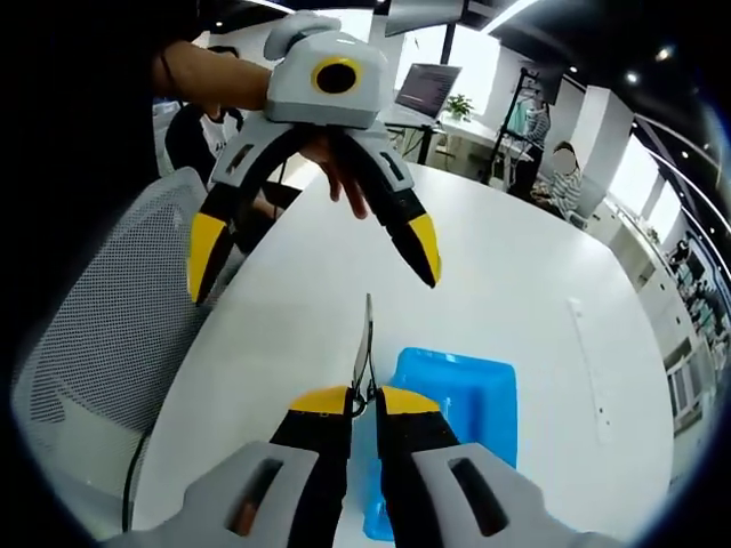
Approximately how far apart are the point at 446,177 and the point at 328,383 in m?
0.641

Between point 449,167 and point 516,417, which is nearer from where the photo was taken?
point 516,417

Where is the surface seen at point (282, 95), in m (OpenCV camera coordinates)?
(-0.052, -0.114, 0.110)

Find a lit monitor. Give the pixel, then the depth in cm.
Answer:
[426, 87], 65.7 cm

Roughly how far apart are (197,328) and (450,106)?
10.565 feet

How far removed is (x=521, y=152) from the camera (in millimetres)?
1537

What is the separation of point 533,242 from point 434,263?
19.31 inches

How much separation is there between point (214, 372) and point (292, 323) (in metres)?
0.108

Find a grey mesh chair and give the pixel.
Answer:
[96,331]

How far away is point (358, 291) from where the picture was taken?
1.008 ft

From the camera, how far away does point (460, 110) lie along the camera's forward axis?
2233 mm

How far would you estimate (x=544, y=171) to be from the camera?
7.003ft

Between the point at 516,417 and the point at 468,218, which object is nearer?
the point at 516,417

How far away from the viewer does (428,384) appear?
0.228 metres

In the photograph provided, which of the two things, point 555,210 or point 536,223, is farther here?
point 555,210

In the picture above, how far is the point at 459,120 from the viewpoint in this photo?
2194 mm

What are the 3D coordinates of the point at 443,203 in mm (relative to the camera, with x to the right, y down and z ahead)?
(176, -173, 515)

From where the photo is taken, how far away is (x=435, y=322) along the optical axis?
0.956ft

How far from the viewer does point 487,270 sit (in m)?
0.377
